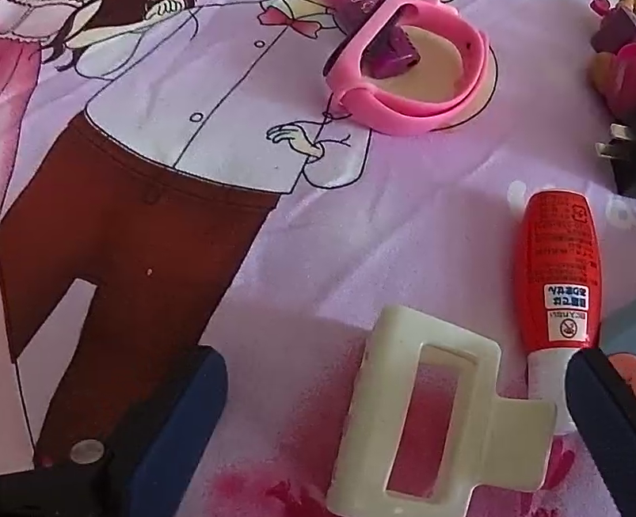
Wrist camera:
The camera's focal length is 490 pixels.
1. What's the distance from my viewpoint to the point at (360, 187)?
Somewhere near 154 millimetres.
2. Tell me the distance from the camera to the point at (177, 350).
Roughly 132 millimetres from the viewpoint.
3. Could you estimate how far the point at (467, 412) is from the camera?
Its depth is about 110 millimetres.
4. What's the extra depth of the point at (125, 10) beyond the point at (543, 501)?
Estimated 54 millimetres.
